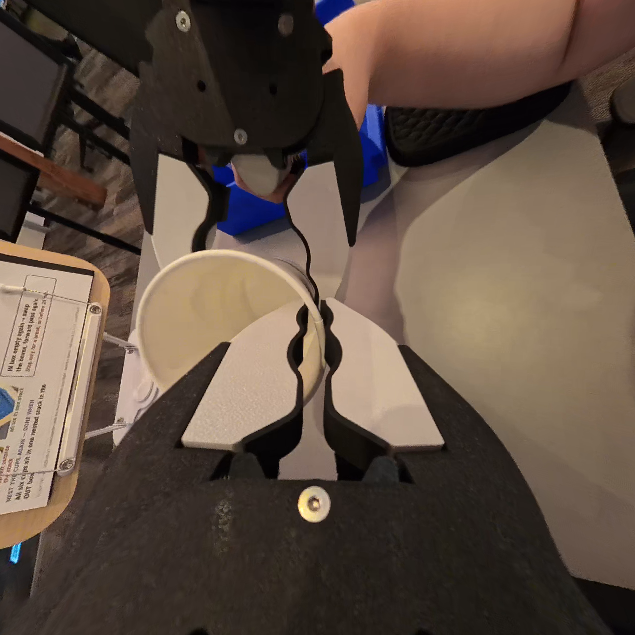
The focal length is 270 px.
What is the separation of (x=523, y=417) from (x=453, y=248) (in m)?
0.179

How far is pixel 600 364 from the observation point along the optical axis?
22.1 cm

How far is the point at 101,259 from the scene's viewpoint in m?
2.335

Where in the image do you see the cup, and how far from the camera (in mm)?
(206, 309), 143 mm

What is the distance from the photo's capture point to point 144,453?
2.38 inches

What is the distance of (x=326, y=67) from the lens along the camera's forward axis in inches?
5.74

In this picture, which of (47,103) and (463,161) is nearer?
(463,161)

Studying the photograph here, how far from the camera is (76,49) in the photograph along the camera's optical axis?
10.052 feet

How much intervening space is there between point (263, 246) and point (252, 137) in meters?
0.321

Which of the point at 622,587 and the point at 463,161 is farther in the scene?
the point at 463,161

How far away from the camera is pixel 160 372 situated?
0.132m

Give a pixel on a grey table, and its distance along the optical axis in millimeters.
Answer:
(481, 309), 270 millimeters

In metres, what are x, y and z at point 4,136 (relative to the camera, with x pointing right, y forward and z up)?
(-2.408, 2.047, 1.394)

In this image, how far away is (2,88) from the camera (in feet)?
1.927

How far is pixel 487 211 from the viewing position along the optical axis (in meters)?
0.286

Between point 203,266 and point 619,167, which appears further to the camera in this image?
point 619,167

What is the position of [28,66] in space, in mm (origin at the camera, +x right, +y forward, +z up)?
(-665, 614, 579)

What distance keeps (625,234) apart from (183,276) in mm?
349
